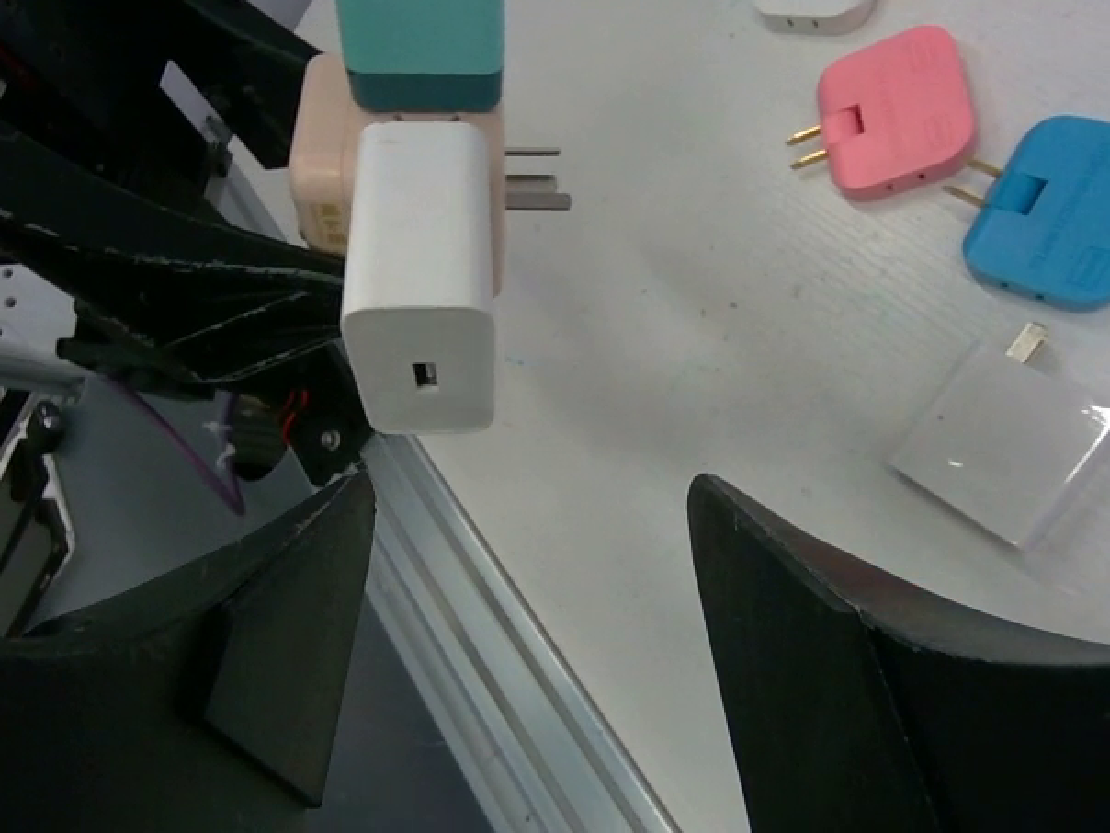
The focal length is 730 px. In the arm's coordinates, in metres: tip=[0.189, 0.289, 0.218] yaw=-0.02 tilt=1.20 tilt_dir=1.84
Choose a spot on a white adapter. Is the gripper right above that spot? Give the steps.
White adapter: pixel (418, 298)
Spot straight below the gripper: (810, 534)
Offset right in the picture ≈ -0.013 m
Offset up in the picture ≈ 0.038 m
Picture right, in the arm's axes = (cos(yaw), sin(yaw)) = (cos(-0.02), sin(-0.02)) = (1.000, -0.020)
Picture up, in the arm's axes = (-sin(yaw), cos(yaw)) = (0.020, 1.000)
Move = offset right × picture right + offset up × picture up = -0.013 × (1.000, -0.020) + 0.038 × (0.020, 1.000) = (-0.012, 0.038) m
Target = tip + move = (0.189, 0.289) + (-0.012, 0.038) = (0.177, 0.327) m
Length of the move = √((-0.012)² + 0.038²) = 0.040 m
Lined up (within 0.02 m)? 0.040 ≥ 0.02, so no
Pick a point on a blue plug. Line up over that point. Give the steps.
Blue plug: pixel (1039, 239)
Spot straight below the gripper: (810, 534)
Offset right in the picture ≈ 0.096 m
Offset up in the picture ≈ 0.104 m
Picture right, in the arm's axes = (cos(yaw), sin(yaw)) = (cos(-0.02), sin(-0.02)) = (1.000, -0.020)
Picture up, in the arm's axes = (-sin(yaw), cos(yaw)) = (0.020, 1.000)
Move = offset right × picture right + offset up × picture up = 0.096 × (1.000, -0.020) + 0.104 × (0.020, 1.000) = (0.098, 0.102) m
Target = tip + move = (0.189, 0.289) + (0.098, 0.102) = (0.287, 0.391) m
Length of the move = √(0.098² + 0.102²) = 0.141 m
Lined up before moving (within 0.02 m)? 0.141 ≥ 0.02, so no
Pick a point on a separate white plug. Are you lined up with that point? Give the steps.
Separate white plug: pixel (1009, 438)
Spot straight below the gripper: (810, 534)
Offset right in the picture ≈ 0.078 m
Offset up in the picture ≈ 0.030 m
Picture right, in the arm's axes = (cos(yaw), sin(yaw)) = (cos(-0.02), sin(-0.02)) = (1.000, -0.020)
Picture up, in the arm's axes = (-sin(yaw), cos(yaw)) = (0.020, 1.000)
Move = offset right × picture right + offset up × picture up = 0.078 × (1.000, -0.020) + 0.030 × (0.020, 1.000) = (0.079, 0.028) m
Target = tip + move = (0.189, 0.289) + (0.079, 0.028) = (0.268, 0.317) m
Length of the move = √(0.079² + 0.028²) = 0.084 m
Lined up (within 0.02 m)? 0.084 ≥ 0.02, so no
